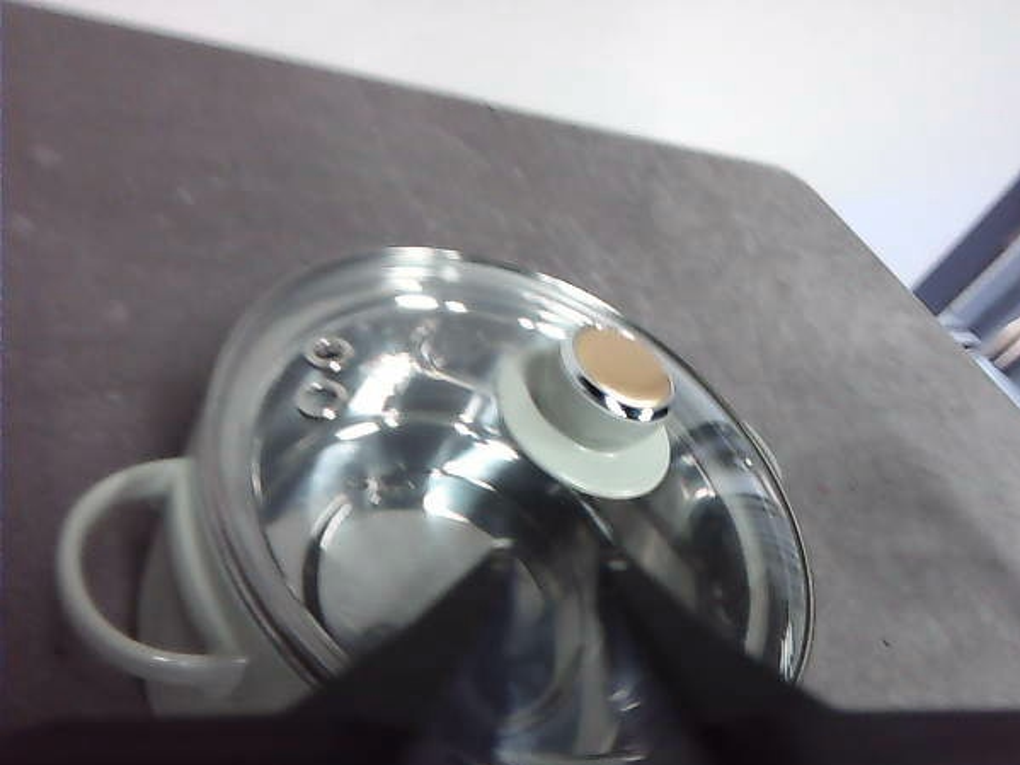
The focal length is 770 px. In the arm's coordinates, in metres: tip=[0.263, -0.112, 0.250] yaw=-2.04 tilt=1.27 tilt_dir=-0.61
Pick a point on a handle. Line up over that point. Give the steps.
Handle: pixel (148, 481)
Going straight down, the gripper lands at: (534, 598)
Gap right in the picture ≈ -0.089 m
Gap up in the picture ≈ 0.090 m
Picture right, in the arm's axes = (cos(yaw), sin(yaw)) = (cos(-2.04), sin(-2.04)) = (-0.452, -0.892)
Picture up, in the arm's axes = (-sin(yaw), cos(yaw)) = (0.892, -0.452)
Move = gap right × picture right + gap up × picture up = -0.089 × (-0.452, -0.892) + 0.090 × (0.892, -0.452) = (0.121, 0.039) m
Goal = tip + move = (0.263, -0.112) + (0.121, 0.039) = (0.384, -0.073) m
Length of the move = √(0.121² + 0.039²) = 0.127 m
Lined up before moving (within 0.02 m)? 0.127 ≥ 0.02, so no
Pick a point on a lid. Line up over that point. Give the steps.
Lid: pixel (421, 409)
Going straight down, the gripper lands at: (534, 598)
Gap right in the picture ≈ -0.008 m
Gap up in the picture ≈ 0.188 m
Picture right, in the arm's axes = (cos(yaw), sin(yaw)) = (cos(-2.04), sin(-2.04)) = (-0.452, -0.892)
Picture up, in the arm's axes = (-sin(yaw), cos(yaw)) = (0.892, -0.452)
Move = gap right × picture right + gap up × picture up = -0.008 × (-0.452, -0.892) + 0.188 × (0.892, -0.452) = (0.171, -0.078) m
Goal = tip + move = (0.263, -0.112) + (0.171, -0.078) = (0.434, -0.190) m
Length of the move = √(0.171² + (-0.078)²) = 0.188 m
Lined up before moving (within 0.02 m)? 0.188 ≥ 0.02, so no
